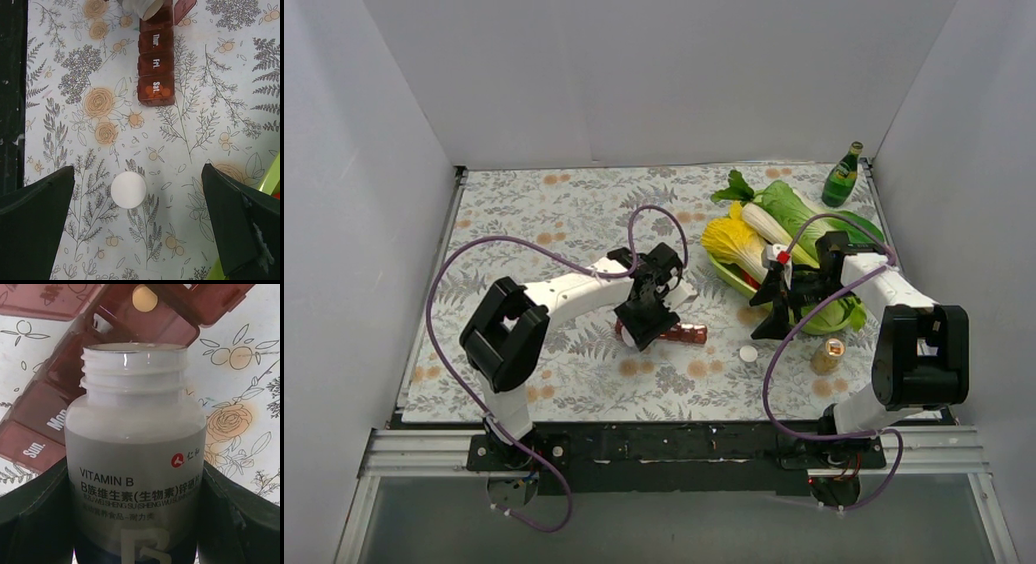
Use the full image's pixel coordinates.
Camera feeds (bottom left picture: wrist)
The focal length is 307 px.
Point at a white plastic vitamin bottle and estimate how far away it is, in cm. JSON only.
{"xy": [136, 467], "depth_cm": 8.9}
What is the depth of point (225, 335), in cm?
14.1
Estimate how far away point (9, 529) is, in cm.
6.6
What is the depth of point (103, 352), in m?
0.088
